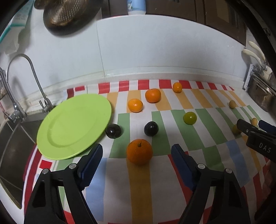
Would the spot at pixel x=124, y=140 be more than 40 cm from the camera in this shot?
No.
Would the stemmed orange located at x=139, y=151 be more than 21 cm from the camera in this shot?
No.
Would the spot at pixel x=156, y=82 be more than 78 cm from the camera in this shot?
No.
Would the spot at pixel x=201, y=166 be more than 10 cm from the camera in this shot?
No.
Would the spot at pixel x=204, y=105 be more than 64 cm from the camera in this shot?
No.
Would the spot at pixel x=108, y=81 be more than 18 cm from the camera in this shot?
Yes.
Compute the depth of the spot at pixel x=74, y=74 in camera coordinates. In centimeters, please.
About 32.1 cm.
